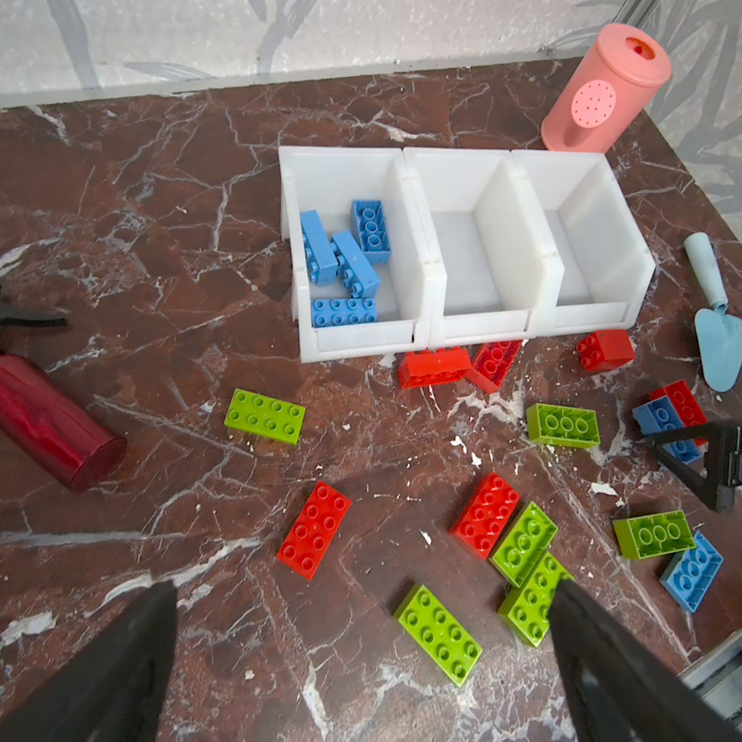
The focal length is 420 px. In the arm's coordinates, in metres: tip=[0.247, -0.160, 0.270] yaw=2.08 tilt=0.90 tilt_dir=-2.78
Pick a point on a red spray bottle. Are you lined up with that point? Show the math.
Red spray bottle: at (28, 411)
Where the gripper would land if lowered vertically: (298, 582)
Offset right in the picture ≈ -0.199 m
Offset up in the picture ≈ 0.107 m
Picture right, in the arm's axes = (cos(yaw), sin(yaw)) = (cos(2.08), sin(2.08)) = (-0.487, 0.873)
Picture up, in the arm's axes = (-sin(yaw), cos(yaw)) = (-0.873, -0.487)
Move = offset right × picture right + offset up × picture up = -0.199 × (-0.487, 0.873) + 0.107 × (-0.873, -0.487) = (0.004, -0.226) m
Goal = tip + move = (0.247, -0.160) + (0.004, -0.226) = (0.251, -0.386) m
Length of the move = √(0.004² + (-0.226)²) = 0.226 m
Lined up (within 0.02 m)? 0.226 ≥ 0.02, so no
